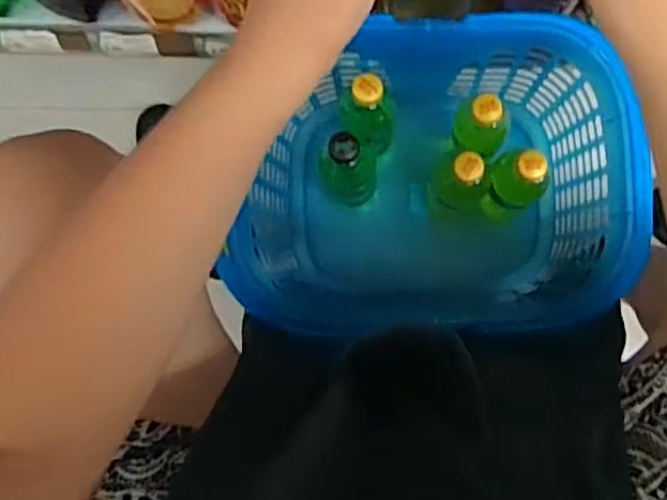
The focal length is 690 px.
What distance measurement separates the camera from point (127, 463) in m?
0.445

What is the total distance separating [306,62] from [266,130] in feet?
0.131

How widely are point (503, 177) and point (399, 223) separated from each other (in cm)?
21.7

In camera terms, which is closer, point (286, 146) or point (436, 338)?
point (436, 338)

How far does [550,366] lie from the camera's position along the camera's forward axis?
0.489 m

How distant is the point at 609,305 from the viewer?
0.623m

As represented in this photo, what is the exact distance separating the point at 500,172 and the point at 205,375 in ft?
1.186

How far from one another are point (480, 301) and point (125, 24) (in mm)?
491

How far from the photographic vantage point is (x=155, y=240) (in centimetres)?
33.5

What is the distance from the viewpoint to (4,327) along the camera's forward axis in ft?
1.024

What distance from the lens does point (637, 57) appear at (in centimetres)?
29.7

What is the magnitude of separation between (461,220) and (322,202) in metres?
0.181

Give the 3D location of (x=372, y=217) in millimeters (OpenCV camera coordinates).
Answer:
(54, -43, 881)

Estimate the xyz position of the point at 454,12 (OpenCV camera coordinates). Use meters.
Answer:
(0.118, -0.231, 0.639)

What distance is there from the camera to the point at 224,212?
13.91 inches

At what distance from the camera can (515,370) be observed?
48.3 centimetres

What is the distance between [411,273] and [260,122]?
1.961ft

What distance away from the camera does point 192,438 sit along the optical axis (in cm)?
46.8

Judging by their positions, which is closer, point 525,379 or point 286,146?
point 525,379

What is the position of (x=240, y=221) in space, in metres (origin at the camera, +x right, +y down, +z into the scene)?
(-0.083, -0.030, 0.676)
